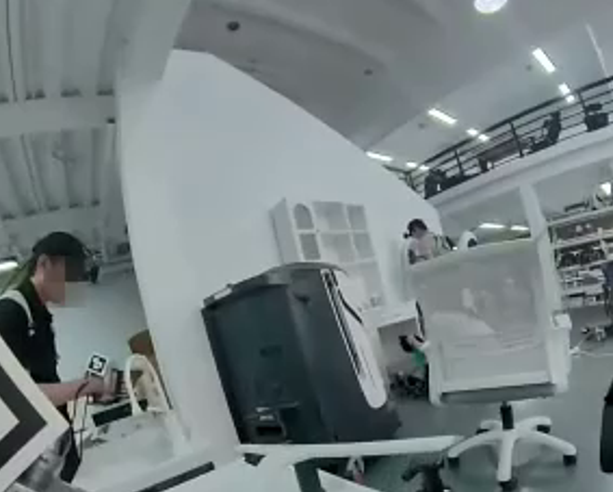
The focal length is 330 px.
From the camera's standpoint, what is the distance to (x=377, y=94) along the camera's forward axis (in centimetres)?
660.7

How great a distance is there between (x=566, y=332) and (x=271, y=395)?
47.34 inches

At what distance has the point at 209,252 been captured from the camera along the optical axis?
245.7 centimetres

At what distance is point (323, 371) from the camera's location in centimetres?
133.4

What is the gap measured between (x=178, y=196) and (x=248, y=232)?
102.8cm

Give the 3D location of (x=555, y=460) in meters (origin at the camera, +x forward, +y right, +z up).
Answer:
(0.821, 0.936, -0.752)

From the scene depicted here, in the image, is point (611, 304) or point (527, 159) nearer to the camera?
point (611, 304)

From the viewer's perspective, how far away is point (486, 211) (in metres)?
5.556

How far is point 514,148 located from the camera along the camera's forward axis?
204.14 inches

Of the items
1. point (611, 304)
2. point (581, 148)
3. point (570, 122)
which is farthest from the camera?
point (570, 122)

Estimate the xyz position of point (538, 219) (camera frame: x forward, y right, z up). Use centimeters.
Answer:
(453.4, 358.7, 61.1)

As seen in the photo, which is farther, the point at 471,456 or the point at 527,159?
the point at 527,159

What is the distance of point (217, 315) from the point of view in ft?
5.096

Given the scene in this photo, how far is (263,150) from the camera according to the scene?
3.180 meters

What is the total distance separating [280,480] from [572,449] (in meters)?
1.082

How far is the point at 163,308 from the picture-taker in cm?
150.9

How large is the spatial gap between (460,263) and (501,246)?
13.8 cm

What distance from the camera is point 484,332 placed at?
0.961 meters

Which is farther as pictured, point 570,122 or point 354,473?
point 570,122

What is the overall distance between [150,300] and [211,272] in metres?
0.931

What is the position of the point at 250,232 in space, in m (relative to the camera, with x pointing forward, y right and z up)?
(2.768, -0.459, 0.112)

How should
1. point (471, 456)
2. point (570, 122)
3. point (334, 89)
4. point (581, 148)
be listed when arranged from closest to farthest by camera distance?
1. point (471, 456)
2. point (581, 148)
3. point (570, 122)
4. point (334, 89)

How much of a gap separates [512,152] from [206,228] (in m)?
5.298
